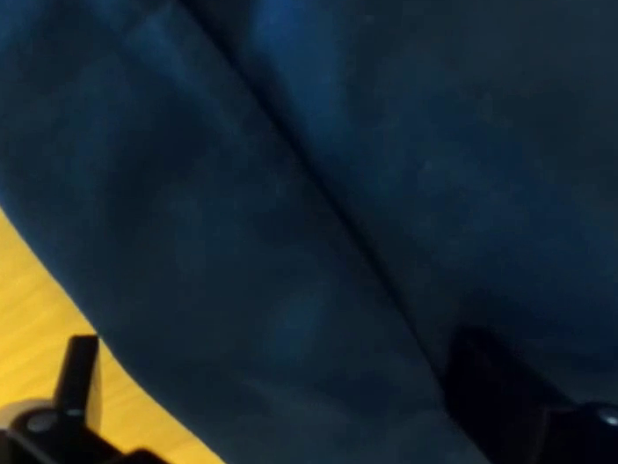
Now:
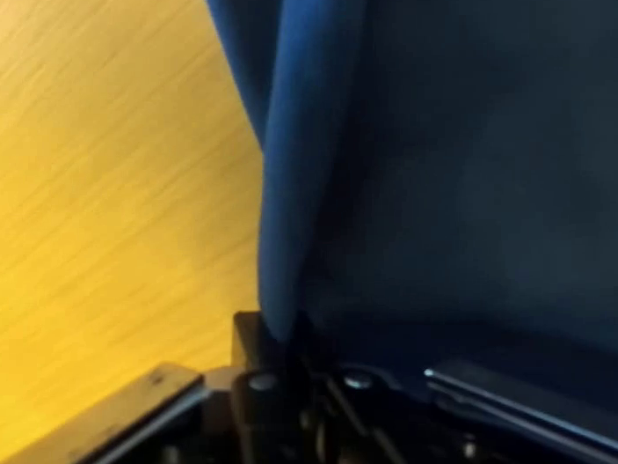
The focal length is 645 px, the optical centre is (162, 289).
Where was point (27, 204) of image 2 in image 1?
out of view
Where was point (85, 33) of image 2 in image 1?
out of view
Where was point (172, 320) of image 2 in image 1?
out of view
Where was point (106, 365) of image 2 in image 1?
out of view
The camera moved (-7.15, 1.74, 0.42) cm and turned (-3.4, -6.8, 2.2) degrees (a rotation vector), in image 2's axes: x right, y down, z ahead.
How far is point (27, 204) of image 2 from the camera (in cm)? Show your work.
Match in image 1: out of view, so can't triangulate
Depth by eye: about 20.8 cm
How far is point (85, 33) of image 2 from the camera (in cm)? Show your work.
Match in image 1: out of view, so can't triangulate
Depth by eye: about 17.5 cm
